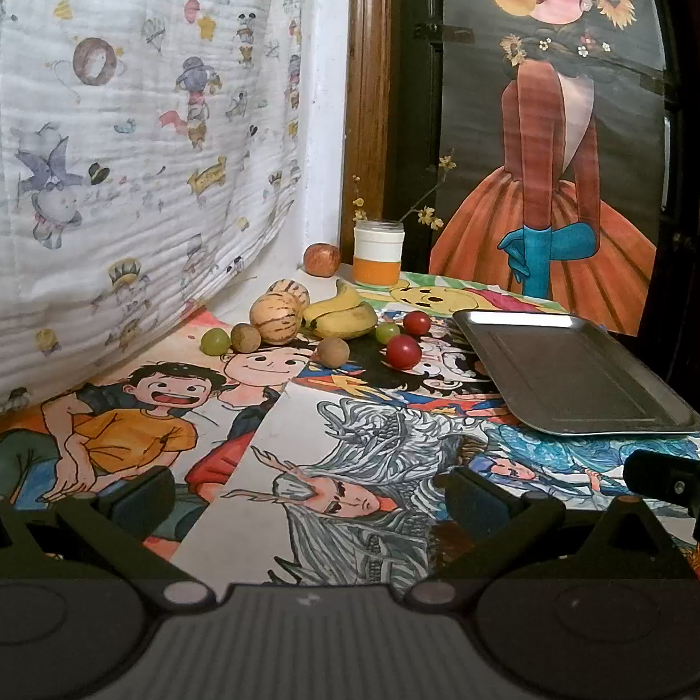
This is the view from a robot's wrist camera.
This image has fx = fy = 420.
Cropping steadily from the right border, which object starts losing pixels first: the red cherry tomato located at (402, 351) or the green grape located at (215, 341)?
the red cherry tomato
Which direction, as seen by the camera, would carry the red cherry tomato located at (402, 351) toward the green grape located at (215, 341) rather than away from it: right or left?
left
